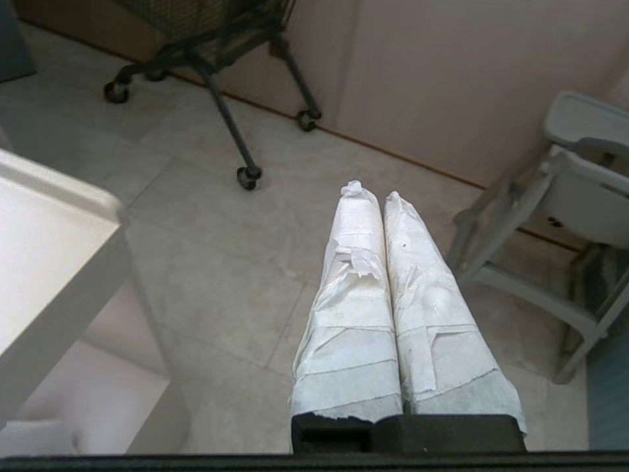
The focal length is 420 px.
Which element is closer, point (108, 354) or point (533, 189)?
point (108, 354)

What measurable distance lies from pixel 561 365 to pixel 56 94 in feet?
7.346

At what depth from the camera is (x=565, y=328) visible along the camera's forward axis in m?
1.550

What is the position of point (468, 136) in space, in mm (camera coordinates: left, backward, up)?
(-654, -1770, 422)

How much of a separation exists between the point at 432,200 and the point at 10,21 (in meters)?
1.849

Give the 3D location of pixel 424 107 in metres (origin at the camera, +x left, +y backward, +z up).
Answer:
(-0.460, -1.753, 0.535)

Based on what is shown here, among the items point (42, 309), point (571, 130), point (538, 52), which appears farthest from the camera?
point (538, 52)

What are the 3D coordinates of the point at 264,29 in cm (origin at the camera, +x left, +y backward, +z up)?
(19.0, -166.3, 79.9)

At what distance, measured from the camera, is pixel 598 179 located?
99.5 centimetres

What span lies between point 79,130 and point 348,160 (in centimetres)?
110.6

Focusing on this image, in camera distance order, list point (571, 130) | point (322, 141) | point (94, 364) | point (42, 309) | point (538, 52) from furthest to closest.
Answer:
point (322, 141), point (538, 52), point (571, 130), point (94, 364), point (42, 309)

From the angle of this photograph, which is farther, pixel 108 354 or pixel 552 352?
pixel 552 352

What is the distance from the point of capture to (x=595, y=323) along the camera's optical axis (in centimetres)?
122.3

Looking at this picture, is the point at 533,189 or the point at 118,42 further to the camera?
the point at 118,42

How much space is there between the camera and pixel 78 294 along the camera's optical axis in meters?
0.448

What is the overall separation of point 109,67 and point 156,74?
0.209 metres

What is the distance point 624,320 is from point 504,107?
2.871 feet

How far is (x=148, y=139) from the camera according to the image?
180.1cm

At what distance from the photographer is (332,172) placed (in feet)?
6.216

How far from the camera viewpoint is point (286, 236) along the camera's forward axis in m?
1.648

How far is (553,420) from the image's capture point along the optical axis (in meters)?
1.332

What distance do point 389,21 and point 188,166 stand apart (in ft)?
3.129

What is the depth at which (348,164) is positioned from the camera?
1943 mm
